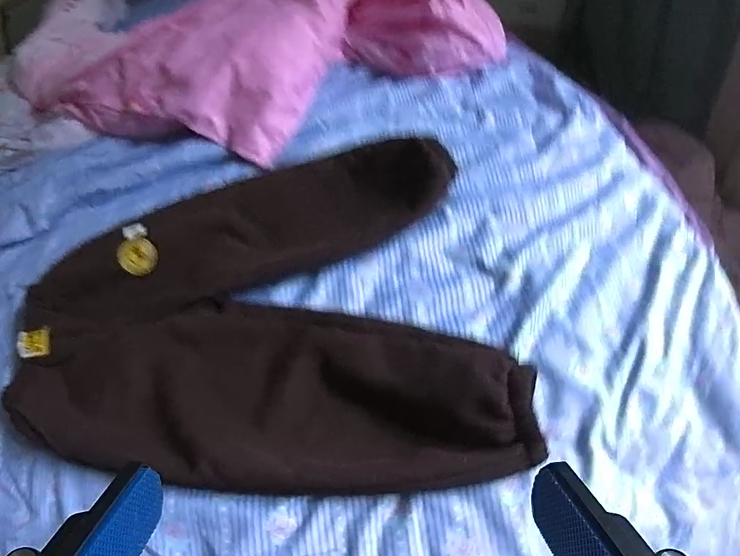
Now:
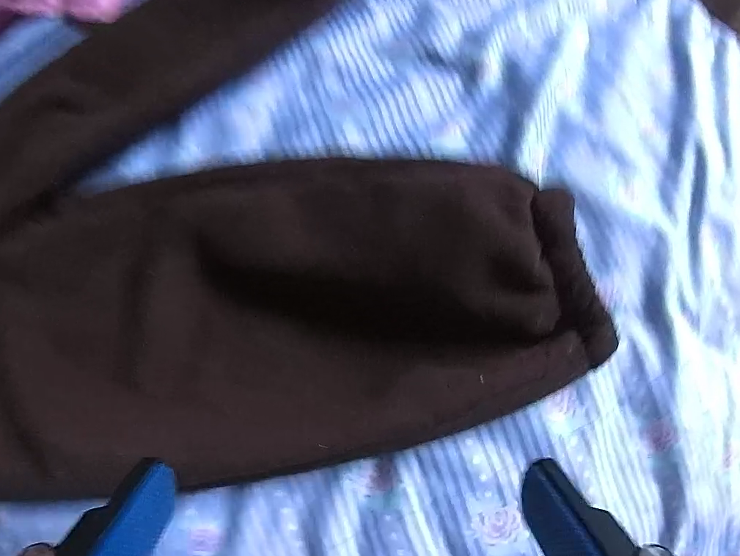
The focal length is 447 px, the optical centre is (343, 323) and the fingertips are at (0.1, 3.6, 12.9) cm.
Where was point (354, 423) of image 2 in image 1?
[391, 472]
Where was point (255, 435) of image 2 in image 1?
[334, 469]
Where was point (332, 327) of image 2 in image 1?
[388, 419]
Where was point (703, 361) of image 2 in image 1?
[616, 480]
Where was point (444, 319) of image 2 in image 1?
[448, 426]
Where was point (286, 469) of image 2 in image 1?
[346, 492]
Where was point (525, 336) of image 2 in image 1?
[492, 442]
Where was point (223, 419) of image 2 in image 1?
[316, 457]
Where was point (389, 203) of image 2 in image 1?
[433, 358]
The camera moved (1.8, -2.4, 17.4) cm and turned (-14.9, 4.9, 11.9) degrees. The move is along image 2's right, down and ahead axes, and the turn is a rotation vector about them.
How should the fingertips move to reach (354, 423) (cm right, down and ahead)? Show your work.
Same point in image 1: (391, 472)
Lens distortion: too large to triangulate
Estimated depth ~ 19.6 cm
Right of the camera = (x - centre x) * depth / focal length = (354 - 343) * 19.6 / 447 = 0.5 cm
Down from the camera = (y - centre y) * depth / focal length = (423 - 323) * 19.6 / 447 = 4.4 cm
From the fingertips = (right, down, depth) - fingertips = (0.5, 4.4, 19.6) - (0.1, 3.6, 12.9) = (0.4, 0.8, 6.7) cm
If I closed now, would that point be between the fingertips? no
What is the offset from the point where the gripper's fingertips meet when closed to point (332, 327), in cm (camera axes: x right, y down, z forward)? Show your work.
Same point in image 1: (388, 419)
Lens distortion: too large to triangulate
Estimated depth ~ 21.4 cm
Right of the camera = (x - centre x) * depth / focal length = (332 - 343) * 21.4 / 447 = -0.5 cm
Down from the camera = (y - centre y) * depth / focal length = (327 - 323) * 21.4 / 447 = 0.2 cm
From the fingertips = (right, down, depth) - fingertips = (-0.5, 0.2, 21.4) - (0.1, 3.6, 12.9) = (-0.6, -3.4, 8.5) cm
If I closed now, would that point be between the fingertips? no
